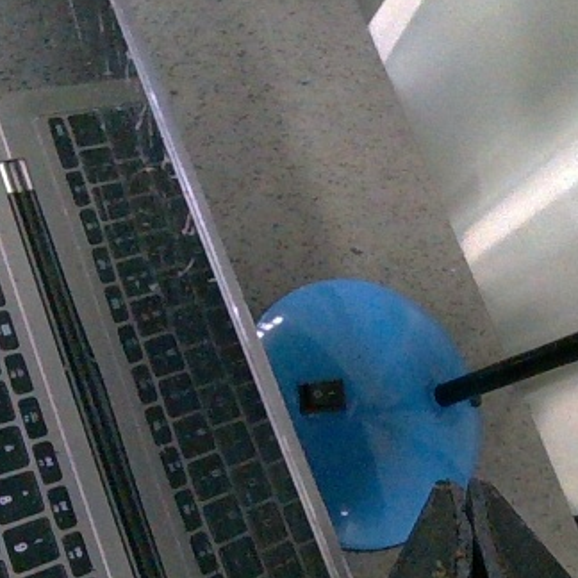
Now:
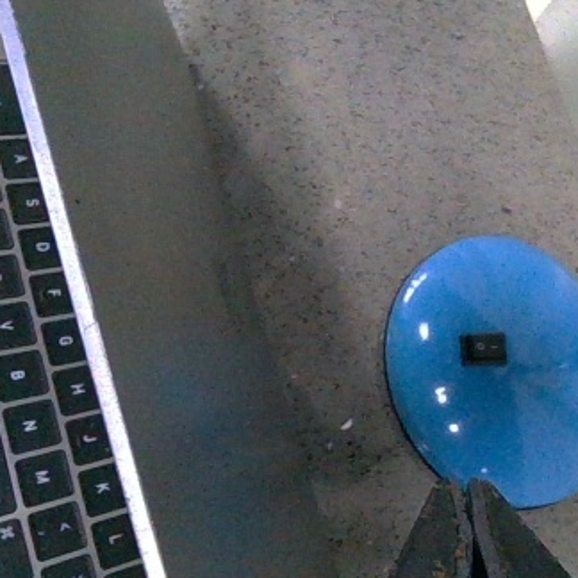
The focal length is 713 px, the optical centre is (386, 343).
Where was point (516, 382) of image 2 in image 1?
[365, 424]
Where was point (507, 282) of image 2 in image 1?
[353, 326]
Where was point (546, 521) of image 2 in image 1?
hidden
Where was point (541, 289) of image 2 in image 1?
[388, 330]
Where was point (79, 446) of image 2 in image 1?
out of view
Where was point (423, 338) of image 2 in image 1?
hidden
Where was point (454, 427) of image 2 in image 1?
hidden
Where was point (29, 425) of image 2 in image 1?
out of view
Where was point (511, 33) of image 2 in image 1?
[359, 75]
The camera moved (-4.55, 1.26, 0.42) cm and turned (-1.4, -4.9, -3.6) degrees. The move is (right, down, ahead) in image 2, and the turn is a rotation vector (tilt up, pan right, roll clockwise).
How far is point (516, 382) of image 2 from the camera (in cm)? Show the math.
Match in image 1: (365, 424)
Lens distortion: small
Without the rotation = (365, 424) rotated by (1.4, 4.9, 3.6) degrees = (421, 407)
Disparity in x = 421 - 516 = -95 px
Pixels from centre = 421 - 386 = 35 px
Depth = (focal length × move right - pixels from centre × move ahead) / disparity = (713 × (-4.55) - 35 × 0.42) / (-95) = (-3244.15 - 14.7) / (-95) = -3258.85 / (-95) = 34.3 cm
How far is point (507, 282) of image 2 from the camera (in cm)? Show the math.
Match in image 1: (353, 326)
Lens distortion: small
Without the rotation = (353, 326) rotated by (1.4, 4.9, 3.6) degrees = (416, 308)
Disparity in x = 416 - 507 = -91 px
Pixels from centre = 416 - 386 = 30 px
Depth = (focal length × move right - pixels from centre × move ahead) / disparity = (713 × (-4.55) - 30 × 0.42) / (-91) = (-3244.15 - 12.6) / (-91) = -3256.75 / (-91) = 35.8 cm
